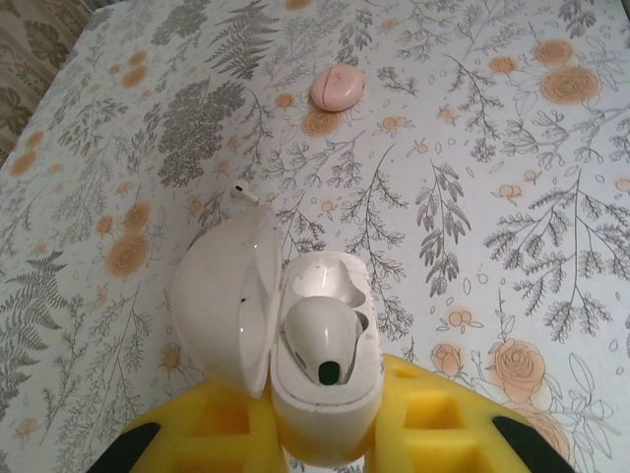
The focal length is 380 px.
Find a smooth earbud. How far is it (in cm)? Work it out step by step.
Position in the image: (322, 325)
Opposite edges: (308, 376), (332, 298)
Apparent span = √((332 - 308)² + (376 - 298)²) = 82 px
True span ≈ 1.5 cm
Depth = focal length × true span / apparent span = 380 × 1.5 / 82 = 7.0 cm
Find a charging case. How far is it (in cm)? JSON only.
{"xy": [232, 296], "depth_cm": 6.1}
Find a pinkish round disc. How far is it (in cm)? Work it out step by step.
Position in the image: (338, 88)
Opposite edges: (311, 87), (363, 87)
Apparent span = 363 - 311 = 52 px
True span ≈ 4.9 cm
Depth = focal length × true span / apparent span = 380 × 4.9 / 52 = 35.8 cm
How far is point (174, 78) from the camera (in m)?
0.475
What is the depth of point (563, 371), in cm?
21.0
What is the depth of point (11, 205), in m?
0.454
